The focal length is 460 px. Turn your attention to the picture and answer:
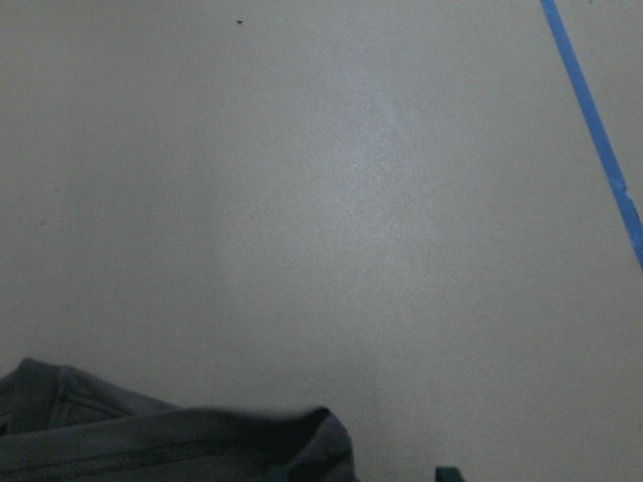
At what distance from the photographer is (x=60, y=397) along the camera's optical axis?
216 millimetres

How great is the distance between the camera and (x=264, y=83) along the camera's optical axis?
0.292m

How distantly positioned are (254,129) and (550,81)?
0.193 m

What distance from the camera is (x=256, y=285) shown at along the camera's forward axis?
0.796ft

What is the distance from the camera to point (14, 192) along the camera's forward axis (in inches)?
10.14

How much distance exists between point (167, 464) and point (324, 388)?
0.255 feet

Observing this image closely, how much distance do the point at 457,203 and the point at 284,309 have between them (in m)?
0.115

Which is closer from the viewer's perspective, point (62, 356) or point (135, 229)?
point (62, 356)

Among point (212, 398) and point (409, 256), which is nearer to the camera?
point (212, 398)

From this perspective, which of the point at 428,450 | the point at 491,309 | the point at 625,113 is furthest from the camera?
the point at 625,113

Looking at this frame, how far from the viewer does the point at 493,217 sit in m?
0.263

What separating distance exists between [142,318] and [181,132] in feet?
0.370

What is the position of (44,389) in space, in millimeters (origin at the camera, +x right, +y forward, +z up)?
(-130, 217, -70)

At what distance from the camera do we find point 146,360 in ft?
0.740

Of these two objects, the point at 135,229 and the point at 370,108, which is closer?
the point at 135,229

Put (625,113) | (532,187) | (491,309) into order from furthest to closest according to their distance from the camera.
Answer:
(625,113), (532,187), (491,309)

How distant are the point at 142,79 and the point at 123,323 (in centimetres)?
15.4

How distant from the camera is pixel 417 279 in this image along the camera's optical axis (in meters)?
0.247

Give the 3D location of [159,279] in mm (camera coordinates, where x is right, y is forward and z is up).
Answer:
(-85, 242, -21)

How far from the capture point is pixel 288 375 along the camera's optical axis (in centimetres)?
22.6

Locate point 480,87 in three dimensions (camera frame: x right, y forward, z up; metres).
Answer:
(0.101, 0.297, 0.097)

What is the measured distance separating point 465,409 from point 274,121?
191 mm

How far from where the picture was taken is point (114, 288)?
0.239 metres
